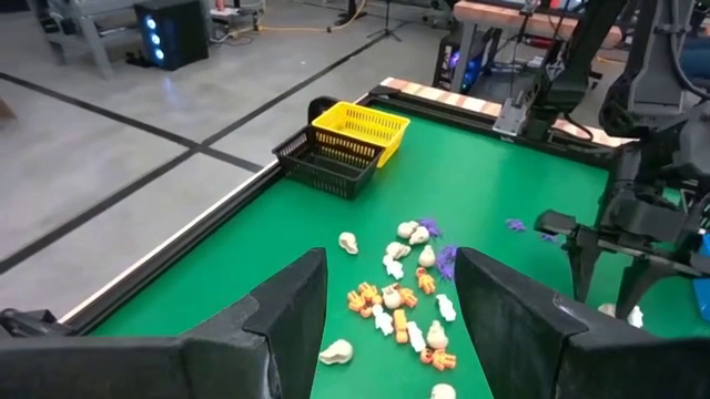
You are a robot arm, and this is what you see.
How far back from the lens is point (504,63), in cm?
Approximately 283.9 cm.

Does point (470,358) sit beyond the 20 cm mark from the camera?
Yes.

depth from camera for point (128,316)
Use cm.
Approximately 38.1 cm.

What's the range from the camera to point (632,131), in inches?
Approximately 16.0 in.

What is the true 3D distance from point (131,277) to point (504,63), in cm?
Approximately 305.7 cm.

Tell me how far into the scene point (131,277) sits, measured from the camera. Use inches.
Approximately 15.9 in.

